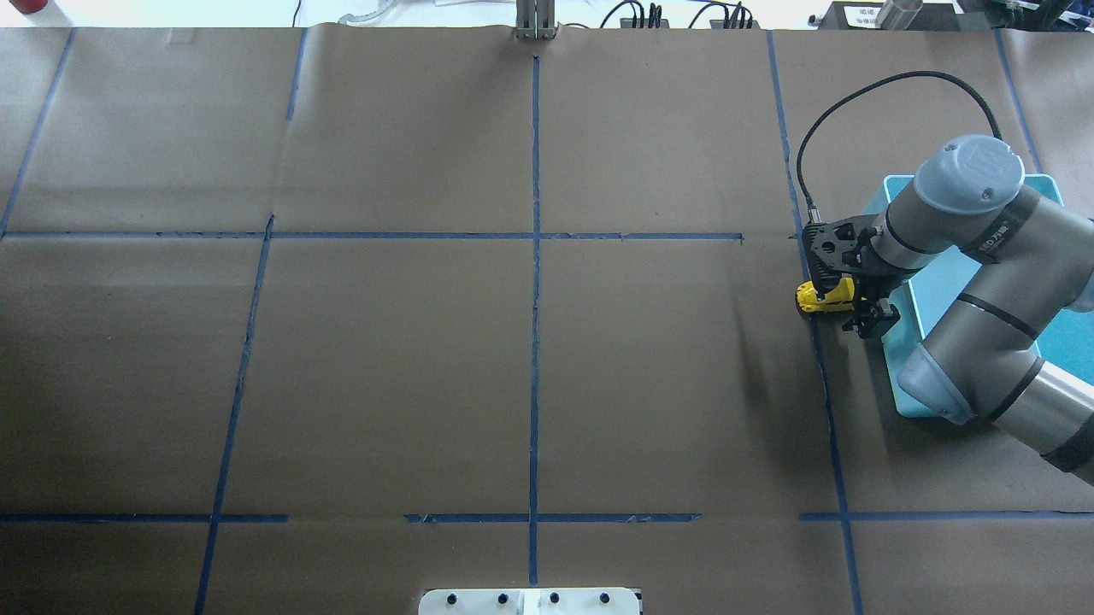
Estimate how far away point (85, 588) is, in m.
0.72
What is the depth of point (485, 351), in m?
0.83
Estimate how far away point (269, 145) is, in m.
0.95
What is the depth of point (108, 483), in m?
0.76
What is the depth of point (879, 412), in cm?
80.8
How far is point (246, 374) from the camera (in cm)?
81.9
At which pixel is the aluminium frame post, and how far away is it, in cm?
(535, 20), 99.2 cm
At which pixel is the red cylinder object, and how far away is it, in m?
(23, 6), 1.166 m
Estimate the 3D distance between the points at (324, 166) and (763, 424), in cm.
75.4
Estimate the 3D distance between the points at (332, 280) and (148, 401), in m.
0.28
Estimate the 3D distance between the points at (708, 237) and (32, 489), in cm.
96.8
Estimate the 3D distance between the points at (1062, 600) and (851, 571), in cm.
25.8
